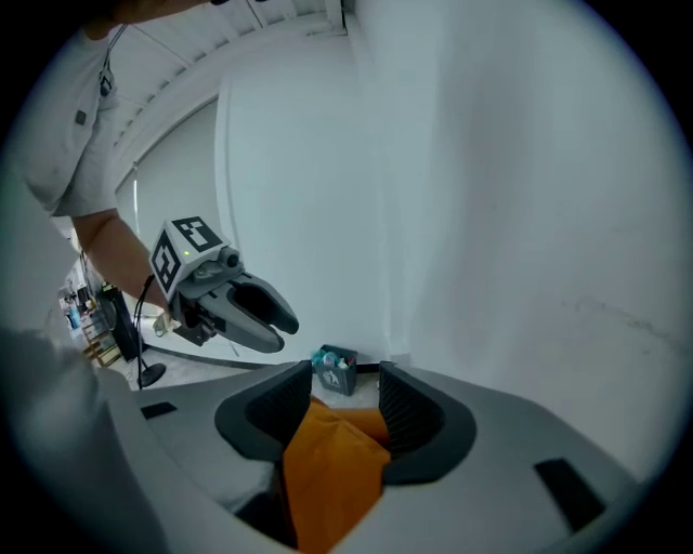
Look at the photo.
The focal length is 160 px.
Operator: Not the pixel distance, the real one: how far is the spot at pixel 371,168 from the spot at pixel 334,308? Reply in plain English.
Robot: Straight line: 79.7cm.
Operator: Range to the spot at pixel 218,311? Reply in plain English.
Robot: Approximately 14.2cm.
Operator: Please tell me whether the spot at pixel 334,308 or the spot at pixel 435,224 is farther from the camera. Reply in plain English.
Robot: That's the spot at pixel 334,308.
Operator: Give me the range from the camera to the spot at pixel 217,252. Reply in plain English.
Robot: It's 17.8cm away.
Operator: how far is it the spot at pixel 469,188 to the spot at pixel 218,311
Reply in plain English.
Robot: About 43.7cm apart.
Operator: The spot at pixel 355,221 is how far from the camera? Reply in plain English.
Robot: Looks like 80.0cm.
